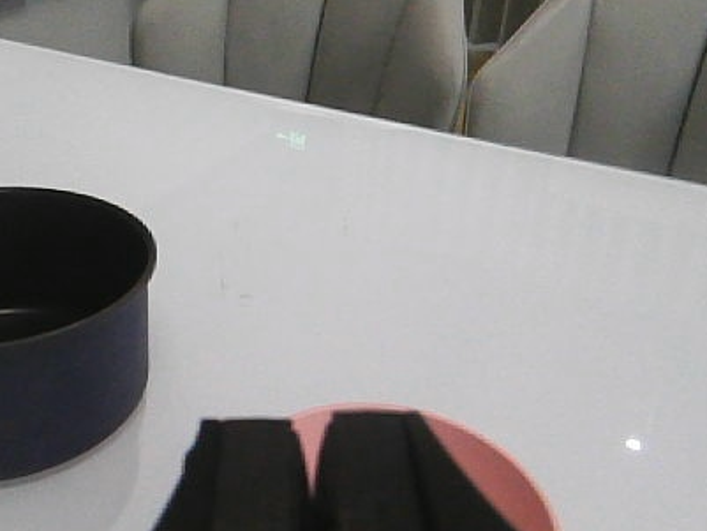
**Question:** How much more distant than the spot at pixel (224, 276) is the spot at pixel (245, 36)? Measure in centimeters. Tell me briefly.
**Answer:** It's 64 cm farther away.

**Question:** How far into the scene is the spot at pixel (346, 62), counting from the camera? Measure in centimeters. Tell me briefly.
**Answer:** The depth is 123 cm.

**Question:** Please report the distance between the lens and the spot at pixel (36, 265). Measure in centimeters. Tell me briefly.
**Answer:** The depth is 53 cm.

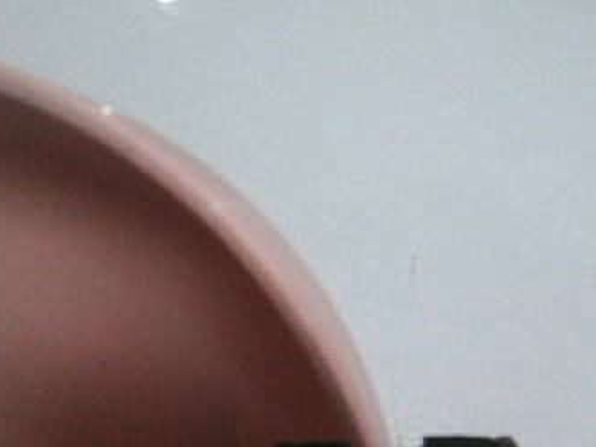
**Question:** How much more distant than the spot at pixel (159, 244) is the spot at pixel (461, 296)? Measure in centimeters. Tell me briefly.
**Answer:** It's 25 cm farther away.

**Question:** How far into the scene is the spot at pixel (445, 296), counting from the camera? Measure in centimeters. Tell me briefly.
**Answer:** The depth is 40 cm.

**Question:** Please report the distance between the lens and the spot at pixel (550, 440). Measure in centimeters. Tell me briefly.
**Answer:** The depth is 35 cm.

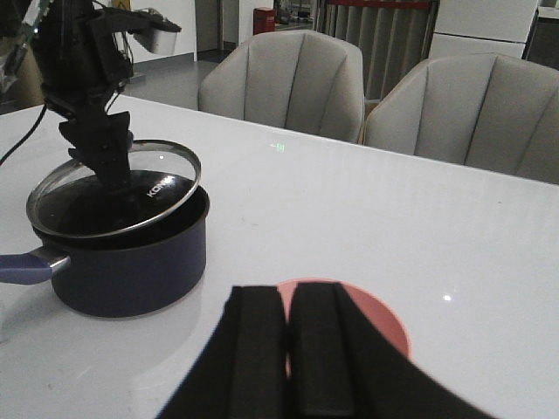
**Question:** How much more distant than the spot at pixel (316, 368) is the spot at pixel (279, 189)? Measure in centimeters. Tell me briefly.
**Answer:** It's 62 cm farther away.

**Question:** How far into the scene is the spot at pixel (415, 188), counting from the camera? Measure in centimeters. Tell me briefly.
**Answer:** The depth is 73 cm.

**Question:** Please report the distance between the lens and the spot at pixel (329, 93). Measure in centimeters. Tell me briefly.
**Answer:** The depth is 117 cm.

